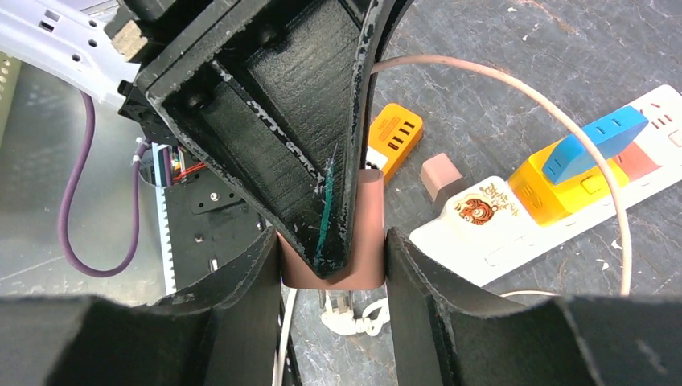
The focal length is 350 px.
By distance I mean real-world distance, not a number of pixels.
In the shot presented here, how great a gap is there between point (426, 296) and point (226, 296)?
4.5 cm

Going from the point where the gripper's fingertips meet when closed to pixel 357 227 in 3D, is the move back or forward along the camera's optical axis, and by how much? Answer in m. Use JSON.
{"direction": "back", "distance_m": 0.025}

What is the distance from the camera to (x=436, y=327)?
0.071 m

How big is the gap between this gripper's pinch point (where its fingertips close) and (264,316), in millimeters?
58

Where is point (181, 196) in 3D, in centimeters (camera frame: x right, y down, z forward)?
(-19.9, 0.3, 43.7)

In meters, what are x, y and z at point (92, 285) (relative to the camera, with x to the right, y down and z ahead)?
(-0.301, 0.111, 0.422)

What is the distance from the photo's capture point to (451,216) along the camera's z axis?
0.978 ft

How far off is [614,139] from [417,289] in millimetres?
248

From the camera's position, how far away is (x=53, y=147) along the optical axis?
495 mm

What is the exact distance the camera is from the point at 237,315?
0.073 m

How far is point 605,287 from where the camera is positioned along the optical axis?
34.2 cm

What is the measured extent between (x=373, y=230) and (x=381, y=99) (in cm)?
34.3

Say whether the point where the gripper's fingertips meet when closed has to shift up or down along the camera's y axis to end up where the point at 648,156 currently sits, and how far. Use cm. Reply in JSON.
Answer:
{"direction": "up", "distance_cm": 4.8}

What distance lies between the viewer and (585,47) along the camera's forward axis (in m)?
0.420

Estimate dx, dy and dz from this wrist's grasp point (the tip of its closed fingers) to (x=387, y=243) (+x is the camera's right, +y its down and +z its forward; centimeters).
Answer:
(2.1, 0.3, -1.1)

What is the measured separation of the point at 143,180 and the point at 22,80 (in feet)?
0.996

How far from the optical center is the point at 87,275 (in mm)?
426

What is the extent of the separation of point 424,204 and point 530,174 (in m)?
0.117

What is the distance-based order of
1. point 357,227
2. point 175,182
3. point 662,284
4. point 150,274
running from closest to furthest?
point 357,227
point 662,284
point 150,274
point 175,182

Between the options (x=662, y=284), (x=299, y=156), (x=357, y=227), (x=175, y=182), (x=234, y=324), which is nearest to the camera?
(x=234, y=324)

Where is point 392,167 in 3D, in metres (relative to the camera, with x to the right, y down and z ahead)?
(0.060, -0.030, 0.386)

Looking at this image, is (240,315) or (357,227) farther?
(357,227)

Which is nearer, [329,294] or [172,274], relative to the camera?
[329,294]

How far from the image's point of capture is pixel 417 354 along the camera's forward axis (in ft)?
0.284

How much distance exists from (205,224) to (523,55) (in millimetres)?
444

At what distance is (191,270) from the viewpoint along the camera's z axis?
1.334 feet

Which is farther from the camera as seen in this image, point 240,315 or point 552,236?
point 552,236
